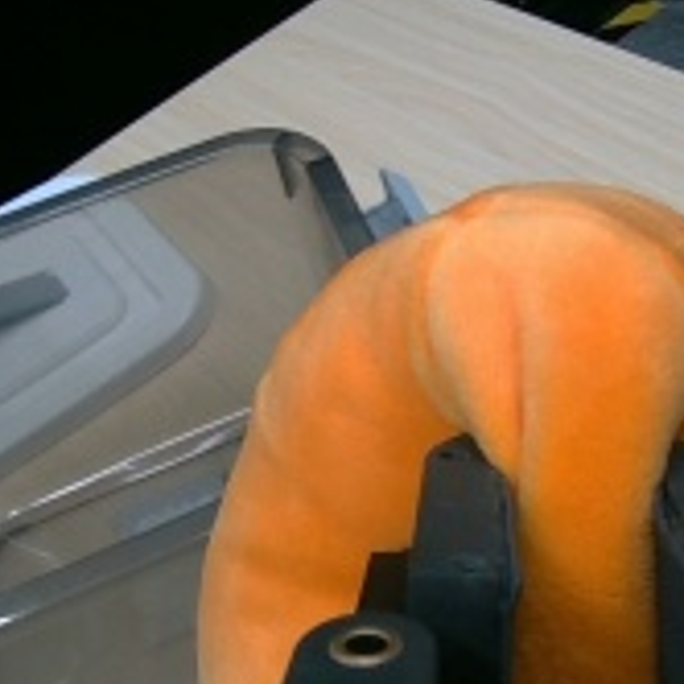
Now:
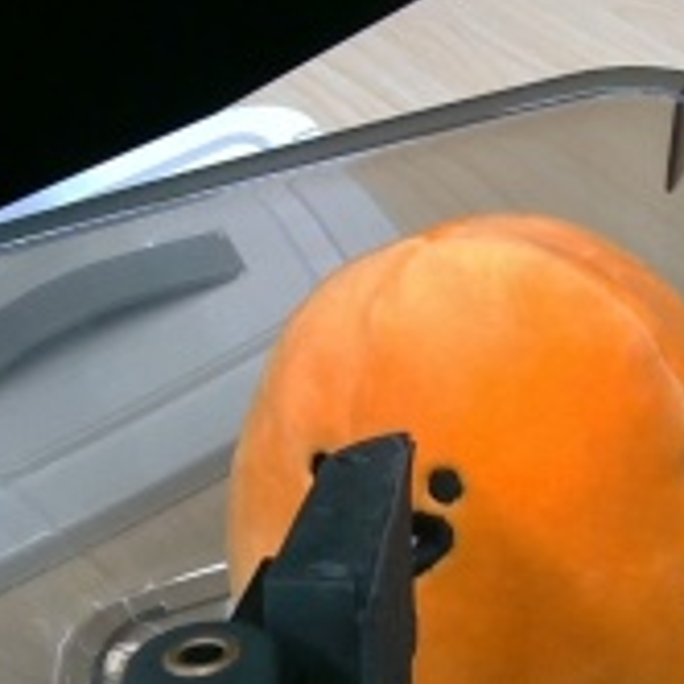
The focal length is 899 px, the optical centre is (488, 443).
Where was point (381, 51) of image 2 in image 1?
[165, 123]
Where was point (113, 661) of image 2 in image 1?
out of view
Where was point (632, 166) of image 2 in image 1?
[266, 187]
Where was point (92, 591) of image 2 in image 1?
out of view
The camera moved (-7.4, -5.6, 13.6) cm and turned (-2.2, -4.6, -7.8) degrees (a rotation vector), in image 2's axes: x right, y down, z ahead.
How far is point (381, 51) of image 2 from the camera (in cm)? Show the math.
Same point in image 1: (165, 123)
Lens distortion: small
Without the rotation = (165, 123) rotated by (2.2, 4.6, 7.8) degrees = (288, 56)
Shift in x = 288 - 381 = -93 px
Pixels from centre = 288 - 488 = -200 px
Depth = (focal length × move right - pixels from centre × move ahead) / shift = (899 × (-7.4) - (-200) × 13.6) / (-93) = (-6652.6 - (-2720)) / (-93) = -3932.6 / (-93) = 42.3 cm
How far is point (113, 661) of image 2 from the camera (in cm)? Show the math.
Same point in image 1: out of view, so can't triangulate
Depth ≈ 27.2 cm
